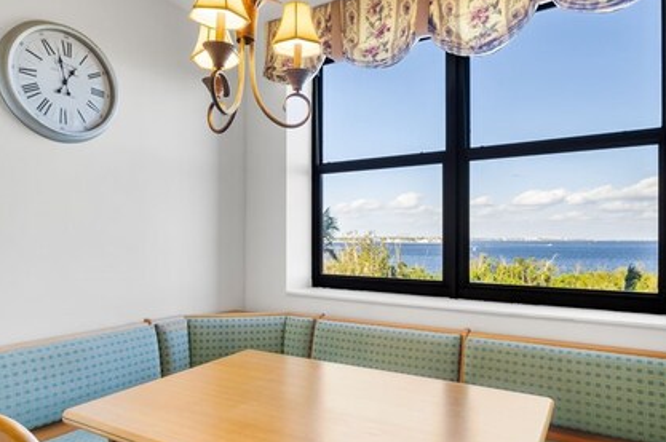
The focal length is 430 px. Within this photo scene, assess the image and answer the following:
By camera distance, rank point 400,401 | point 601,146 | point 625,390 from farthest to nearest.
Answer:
point 601,146 > point 625,390 > point 400,401

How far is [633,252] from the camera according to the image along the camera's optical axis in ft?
6.91

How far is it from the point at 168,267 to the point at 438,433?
6.23ft

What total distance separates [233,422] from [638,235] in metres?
2.03

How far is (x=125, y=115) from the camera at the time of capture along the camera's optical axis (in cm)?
236

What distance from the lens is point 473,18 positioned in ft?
7.11

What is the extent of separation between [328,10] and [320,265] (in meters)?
1.65

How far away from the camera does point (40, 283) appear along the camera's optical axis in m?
1.99

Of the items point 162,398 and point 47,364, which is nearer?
point 162,398

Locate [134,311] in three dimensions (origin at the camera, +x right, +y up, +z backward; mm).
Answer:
(-1097, -510, -2368)

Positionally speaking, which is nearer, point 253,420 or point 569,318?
point 253,420

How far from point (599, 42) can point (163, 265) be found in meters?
2.65

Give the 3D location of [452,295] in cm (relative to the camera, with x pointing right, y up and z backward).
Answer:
(71, -45, -255)

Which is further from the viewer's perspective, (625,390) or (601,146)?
(601,146)

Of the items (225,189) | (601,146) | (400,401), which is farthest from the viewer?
(225,189)

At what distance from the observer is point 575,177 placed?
2250 millimetres

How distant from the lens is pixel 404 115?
2.79 meters

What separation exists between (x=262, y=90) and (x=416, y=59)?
105 centimetres

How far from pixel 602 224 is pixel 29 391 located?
2.74 m

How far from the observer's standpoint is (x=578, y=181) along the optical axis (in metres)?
2.24

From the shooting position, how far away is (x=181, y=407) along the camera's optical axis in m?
1.35

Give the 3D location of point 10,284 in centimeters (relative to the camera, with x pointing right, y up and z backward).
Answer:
(-142, -29, -189)

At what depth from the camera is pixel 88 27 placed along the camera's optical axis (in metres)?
2.23
